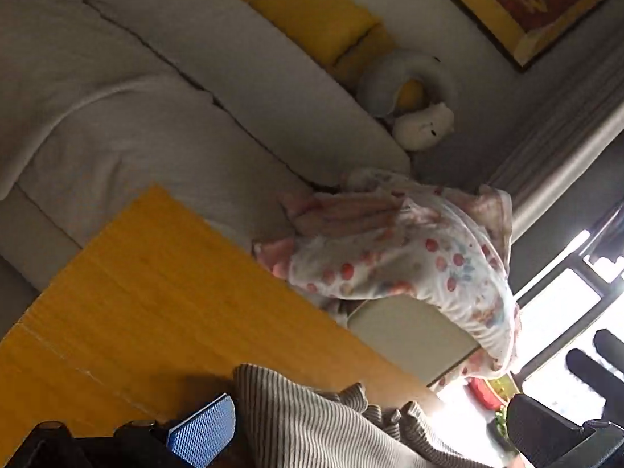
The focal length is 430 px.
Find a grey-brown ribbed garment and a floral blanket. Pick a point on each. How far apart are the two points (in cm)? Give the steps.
Grey-brown ribbed garment: at (325, 451), depth ≈ 27.6 cm
Floral blanket: at (391, 235), depth ≈ 68.1 cm
Offset across the image ≈ 21.2 cm
Depth offset = 68.1 − 27.6 = 40.5 cm
Total distance = √(offset across the image² + depth offset²) = √(21.2² + 40.5²) = 45.7 cm
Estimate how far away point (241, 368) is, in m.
0.29
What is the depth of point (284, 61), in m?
1.07
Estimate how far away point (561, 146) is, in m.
1.01
